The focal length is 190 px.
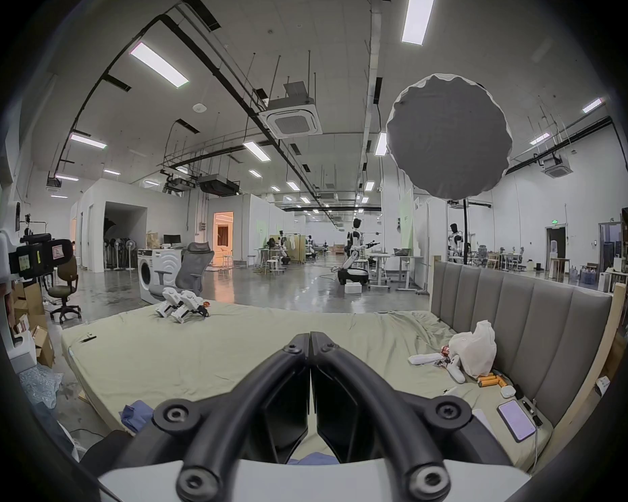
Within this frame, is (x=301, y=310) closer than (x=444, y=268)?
No

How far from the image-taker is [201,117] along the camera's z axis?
4635mm

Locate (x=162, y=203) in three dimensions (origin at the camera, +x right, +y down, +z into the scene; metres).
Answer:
(-5.917, -1.845, 5.840)

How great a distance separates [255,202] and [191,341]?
284.38 inches

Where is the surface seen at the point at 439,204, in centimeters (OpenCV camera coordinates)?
(197.3, -73.6, 255.2)

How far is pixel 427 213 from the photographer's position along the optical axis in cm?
320.9

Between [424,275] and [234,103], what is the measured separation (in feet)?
21.916

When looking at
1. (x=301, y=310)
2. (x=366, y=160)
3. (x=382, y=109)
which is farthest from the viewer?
(x=366, y=160)

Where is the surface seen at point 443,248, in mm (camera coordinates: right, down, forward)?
(1917, -33, 2422)

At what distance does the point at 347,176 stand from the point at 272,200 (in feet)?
11.024

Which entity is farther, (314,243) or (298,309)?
(314,243)

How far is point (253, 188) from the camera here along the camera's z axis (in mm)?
7689

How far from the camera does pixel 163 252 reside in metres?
2.295

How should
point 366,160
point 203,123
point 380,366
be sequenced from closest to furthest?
point 380,366, point 203,123, point 366,160

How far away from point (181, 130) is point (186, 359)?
26.059 ft

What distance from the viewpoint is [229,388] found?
0.463m

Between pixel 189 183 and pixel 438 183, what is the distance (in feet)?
27.610

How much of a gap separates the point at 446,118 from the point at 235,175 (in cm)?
821.9

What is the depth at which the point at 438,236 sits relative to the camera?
2642mm

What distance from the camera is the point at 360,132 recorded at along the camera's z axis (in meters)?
5.869

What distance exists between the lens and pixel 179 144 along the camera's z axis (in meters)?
5.818

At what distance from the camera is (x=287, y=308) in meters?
2.771

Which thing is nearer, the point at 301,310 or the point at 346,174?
the point at 301,310
